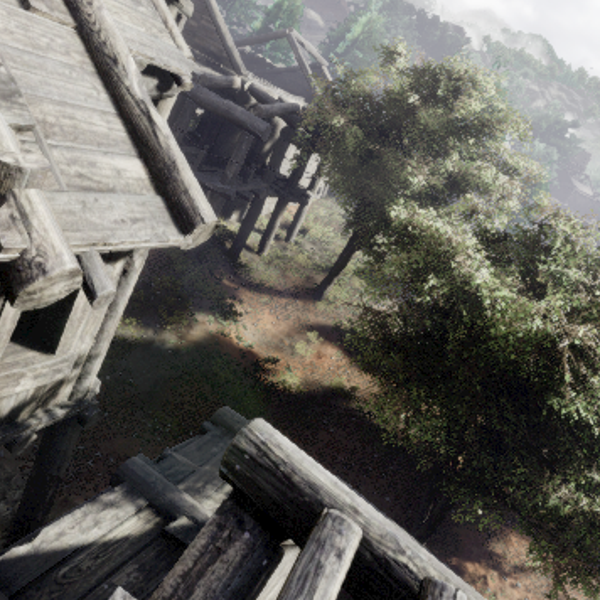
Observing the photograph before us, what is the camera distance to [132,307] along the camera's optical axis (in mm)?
14945

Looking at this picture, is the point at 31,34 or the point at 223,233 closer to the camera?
the point at 31,34

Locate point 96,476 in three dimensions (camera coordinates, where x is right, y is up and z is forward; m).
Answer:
(-3.98, -3.35, 11.28)

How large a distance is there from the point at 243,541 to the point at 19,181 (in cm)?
329

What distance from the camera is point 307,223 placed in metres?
25.3

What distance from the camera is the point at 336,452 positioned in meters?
14.0

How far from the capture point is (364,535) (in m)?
3.24

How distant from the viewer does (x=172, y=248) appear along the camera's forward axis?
56.0 feet

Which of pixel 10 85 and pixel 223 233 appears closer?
pixel 10 85

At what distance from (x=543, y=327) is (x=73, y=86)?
6.25m

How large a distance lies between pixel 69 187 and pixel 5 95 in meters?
1.00

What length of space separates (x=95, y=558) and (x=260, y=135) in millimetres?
12832

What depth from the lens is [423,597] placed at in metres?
2.85

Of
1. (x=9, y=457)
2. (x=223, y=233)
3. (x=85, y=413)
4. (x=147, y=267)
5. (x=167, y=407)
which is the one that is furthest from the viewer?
(x=223, y=233)

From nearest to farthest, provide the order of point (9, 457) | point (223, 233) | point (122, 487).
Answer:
1. point (122, 487)
2. point (9, 457)
3. point (223, 233)

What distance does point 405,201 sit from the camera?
14948 millimetres

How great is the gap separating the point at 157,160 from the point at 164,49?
316cm

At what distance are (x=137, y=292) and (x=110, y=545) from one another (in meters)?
9.84

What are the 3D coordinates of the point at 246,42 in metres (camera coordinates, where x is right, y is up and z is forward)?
(-2.93, 14.25, 28.07)

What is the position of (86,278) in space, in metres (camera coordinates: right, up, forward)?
(-1.91, 0.22, 4.89)

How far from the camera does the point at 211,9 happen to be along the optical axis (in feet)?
61.1

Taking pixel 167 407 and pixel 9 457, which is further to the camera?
pixel 167 407

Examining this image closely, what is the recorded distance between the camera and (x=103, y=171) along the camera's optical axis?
18.6 feet
